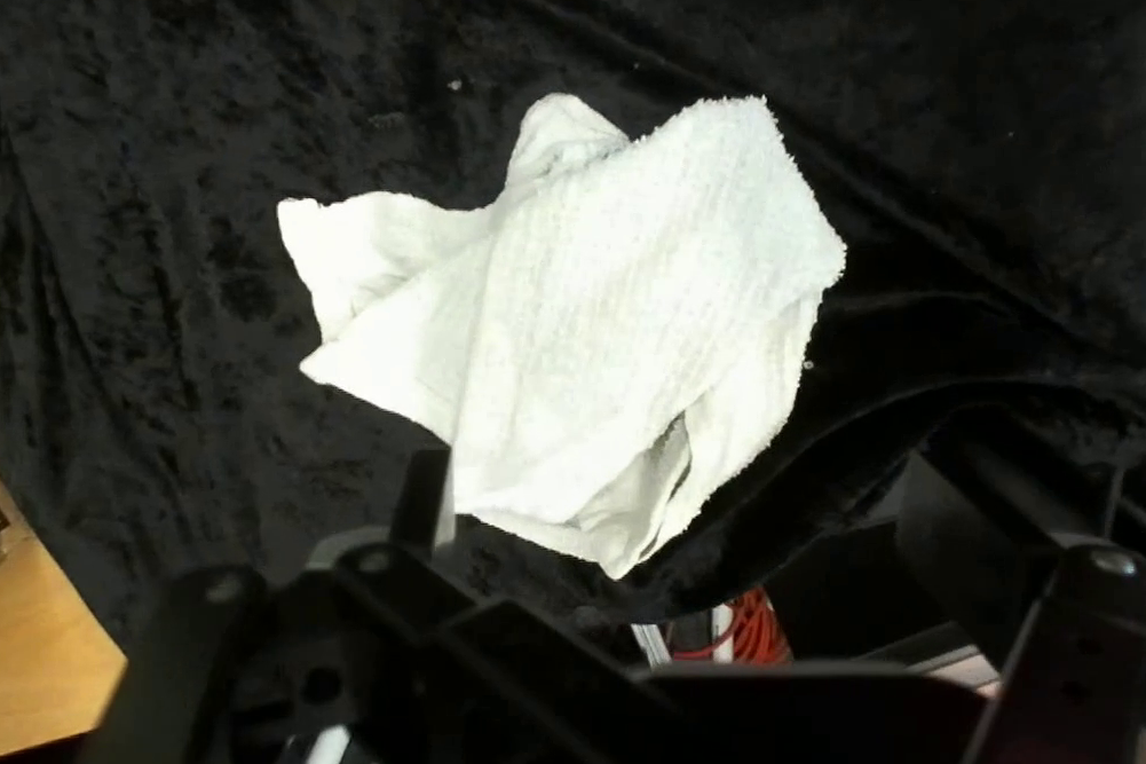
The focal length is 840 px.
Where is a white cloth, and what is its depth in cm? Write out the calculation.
Position in the image: (571, 322)
Edge pixels: (393, 412), (836, 235)
Size in the image = sqrt((836 - 393)^2 + (412 - 235)^2) = 477 px
Real size ≈ 16.7 cm
Distance = focal length * real size / size in the image = 840 * 16.7 / 477 = 29.4 cm
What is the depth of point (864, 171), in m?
0.313
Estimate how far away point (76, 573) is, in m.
0.373
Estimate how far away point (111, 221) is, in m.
0.336
